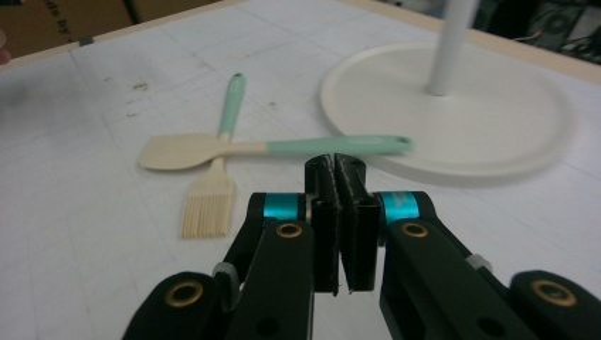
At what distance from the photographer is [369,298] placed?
0.159 metres

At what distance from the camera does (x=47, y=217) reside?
0.692ft

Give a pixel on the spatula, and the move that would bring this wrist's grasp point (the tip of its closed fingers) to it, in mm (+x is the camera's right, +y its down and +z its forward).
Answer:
[284, 148], offset (-22, -23, 124)

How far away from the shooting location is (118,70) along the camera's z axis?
367mm

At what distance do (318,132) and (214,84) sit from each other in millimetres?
141

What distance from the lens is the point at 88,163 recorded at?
24.9cm

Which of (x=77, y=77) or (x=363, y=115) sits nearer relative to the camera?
(x=363, y=115)

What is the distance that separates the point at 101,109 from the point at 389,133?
10.95 inches

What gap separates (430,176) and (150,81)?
0.305 m

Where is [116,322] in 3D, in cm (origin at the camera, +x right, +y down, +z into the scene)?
(-9.5, 7.9, 15.8)

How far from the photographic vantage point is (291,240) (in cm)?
6.7

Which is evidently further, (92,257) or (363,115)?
(363,115)

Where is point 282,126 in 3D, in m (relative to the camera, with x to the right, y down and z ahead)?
(-0.016, -0.037, 0.267)

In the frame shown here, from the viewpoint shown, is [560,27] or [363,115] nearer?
[363,115]

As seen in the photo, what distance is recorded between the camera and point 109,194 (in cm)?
22.3

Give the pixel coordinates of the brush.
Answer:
(213,191)

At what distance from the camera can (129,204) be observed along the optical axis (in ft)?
0.703

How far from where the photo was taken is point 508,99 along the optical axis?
0.839 ft

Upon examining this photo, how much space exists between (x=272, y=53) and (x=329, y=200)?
0.330 metres
